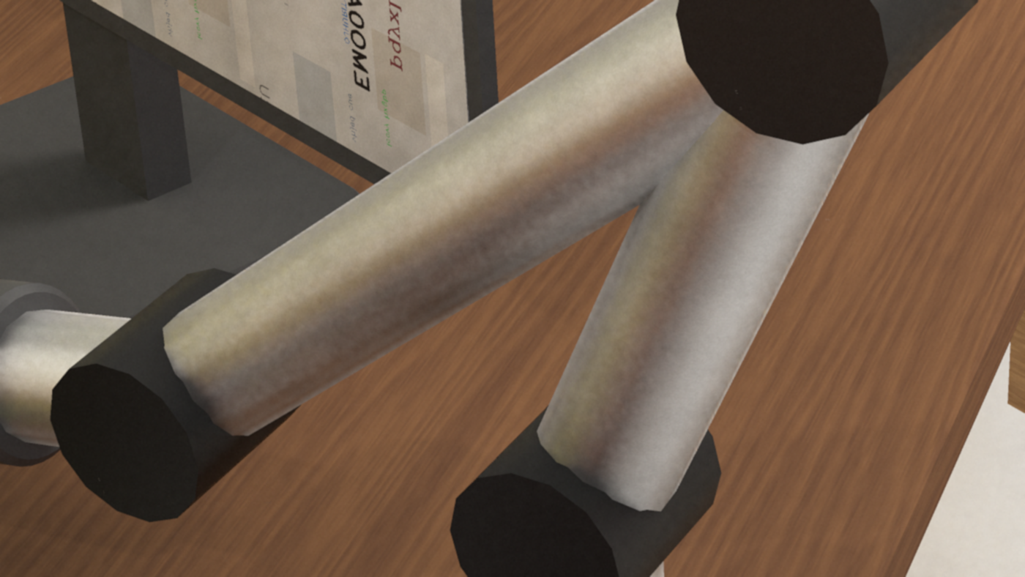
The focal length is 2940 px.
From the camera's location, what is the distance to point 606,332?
2.923 feet

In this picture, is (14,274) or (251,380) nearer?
(251,380)

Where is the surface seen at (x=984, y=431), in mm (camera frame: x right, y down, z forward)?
(429, 130, 2669)

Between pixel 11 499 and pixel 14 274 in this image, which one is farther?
pixel 14 274

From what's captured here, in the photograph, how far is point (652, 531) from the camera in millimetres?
934

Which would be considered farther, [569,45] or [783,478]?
[569,45]

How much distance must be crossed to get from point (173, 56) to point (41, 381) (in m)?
0.302

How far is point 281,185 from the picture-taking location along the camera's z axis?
140.4cm

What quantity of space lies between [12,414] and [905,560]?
0.367 m

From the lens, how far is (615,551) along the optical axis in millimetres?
916

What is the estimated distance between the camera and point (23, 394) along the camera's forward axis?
1038 mm

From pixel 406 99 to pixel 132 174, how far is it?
0.906ft

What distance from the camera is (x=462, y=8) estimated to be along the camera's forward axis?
1.107m

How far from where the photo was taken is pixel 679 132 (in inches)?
32.86

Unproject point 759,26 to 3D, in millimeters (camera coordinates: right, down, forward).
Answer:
(66, -70, 789)

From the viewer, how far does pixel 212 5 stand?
1.256 m

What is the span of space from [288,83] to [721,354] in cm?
39.8

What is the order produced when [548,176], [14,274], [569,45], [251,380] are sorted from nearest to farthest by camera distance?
[548,176]
[251,380]
[14,274]
[569,45]

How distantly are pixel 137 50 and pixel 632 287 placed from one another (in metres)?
0.538

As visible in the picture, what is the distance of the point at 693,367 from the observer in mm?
882

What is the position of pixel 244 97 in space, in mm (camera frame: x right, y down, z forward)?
(-115, -82, 1265)

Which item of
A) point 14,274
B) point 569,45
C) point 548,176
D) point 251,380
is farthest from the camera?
point 569,45

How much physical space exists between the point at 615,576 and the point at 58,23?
2.490 ft
